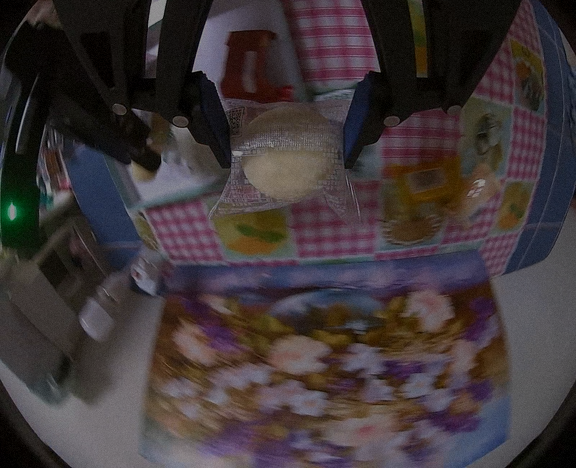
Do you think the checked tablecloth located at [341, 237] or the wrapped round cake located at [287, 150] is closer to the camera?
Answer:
the wrapped round cake
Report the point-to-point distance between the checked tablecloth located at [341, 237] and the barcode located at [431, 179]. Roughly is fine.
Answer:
15cm
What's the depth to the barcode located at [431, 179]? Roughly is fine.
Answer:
21cm
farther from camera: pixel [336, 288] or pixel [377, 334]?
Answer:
pixel [336, 288]
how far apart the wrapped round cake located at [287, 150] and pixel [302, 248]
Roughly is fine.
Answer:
24cm
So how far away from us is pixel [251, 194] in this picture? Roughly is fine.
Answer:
13cm
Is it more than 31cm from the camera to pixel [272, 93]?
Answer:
no
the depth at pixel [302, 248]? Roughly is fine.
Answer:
33cm
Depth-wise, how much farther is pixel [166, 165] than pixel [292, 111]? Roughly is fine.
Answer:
16cm
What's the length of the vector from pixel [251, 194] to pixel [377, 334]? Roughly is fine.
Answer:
26cm
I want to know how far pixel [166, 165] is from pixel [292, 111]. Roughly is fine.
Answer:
23cm
